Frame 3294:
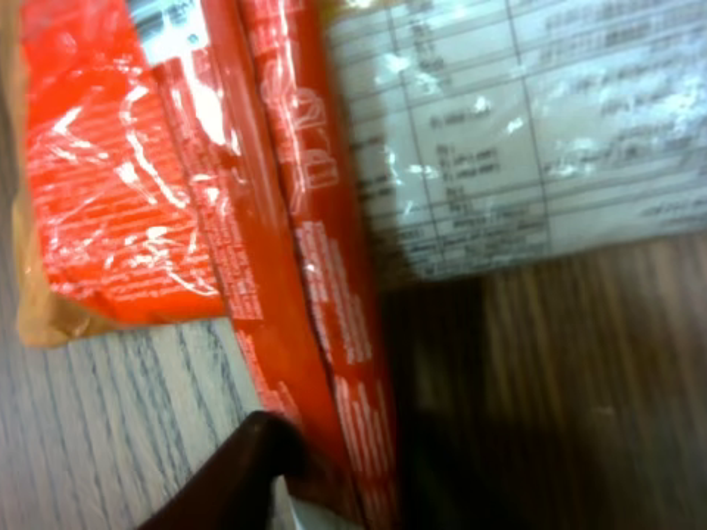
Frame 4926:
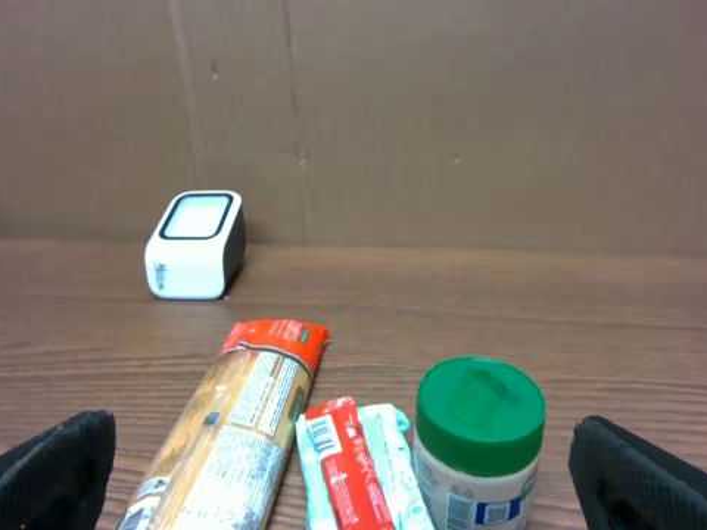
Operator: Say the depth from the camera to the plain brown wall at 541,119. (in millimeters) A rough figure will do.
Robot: 541
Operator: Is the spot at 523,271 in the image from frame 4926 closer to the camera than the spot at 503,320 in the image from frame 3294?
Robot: No.
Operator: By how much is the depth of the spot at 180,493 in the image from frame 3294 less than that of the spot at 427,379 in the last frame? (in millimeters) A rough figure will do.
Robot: 201
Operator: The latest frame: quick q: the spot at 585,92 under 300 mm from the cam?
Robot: No.
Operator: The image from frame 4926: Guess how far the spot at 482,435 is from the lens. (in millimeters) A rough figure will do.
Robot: 225
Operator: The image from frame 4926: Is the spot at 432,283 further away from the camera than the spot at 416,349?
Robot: Yes.
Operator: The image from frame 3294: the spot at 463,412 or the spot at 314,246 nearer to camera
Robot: spot at 314,246
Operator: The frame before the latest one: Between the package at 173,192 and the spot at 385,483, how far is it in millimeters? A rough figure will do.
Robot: 62
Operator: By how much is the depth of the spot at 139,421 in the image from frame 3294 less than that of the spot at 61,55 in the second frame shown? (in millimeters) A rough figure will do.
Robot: 488
